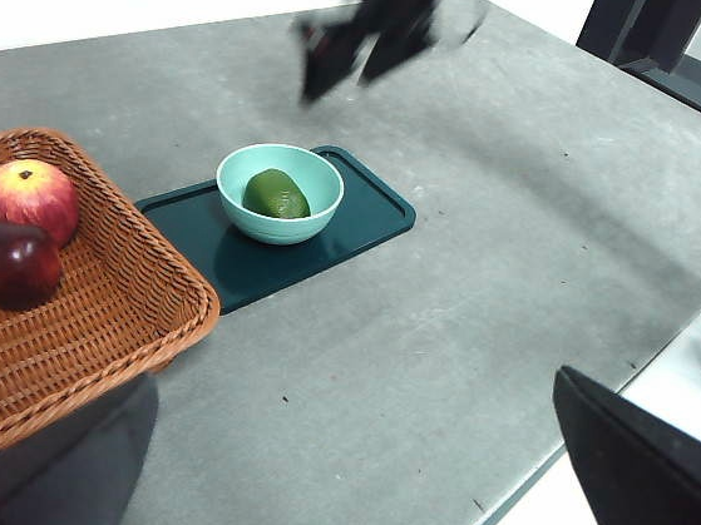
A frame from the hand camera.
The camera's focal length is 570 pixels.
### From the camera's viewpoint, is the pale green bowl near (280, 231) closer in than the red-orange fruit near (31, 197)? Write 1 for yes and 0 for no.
0

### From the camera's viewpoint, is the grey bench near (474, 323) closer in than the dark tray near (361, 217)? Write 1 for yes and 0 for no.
1

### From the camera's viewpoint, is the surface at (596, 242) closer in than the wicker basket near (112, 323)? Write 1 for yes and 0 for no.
0

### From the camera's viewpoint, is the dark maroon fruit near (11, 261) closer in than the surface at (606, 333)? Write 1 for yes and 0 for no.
1

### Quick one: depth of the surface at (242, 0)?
92 cm

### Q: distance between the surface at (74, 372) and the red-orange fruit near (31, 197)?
14 cm

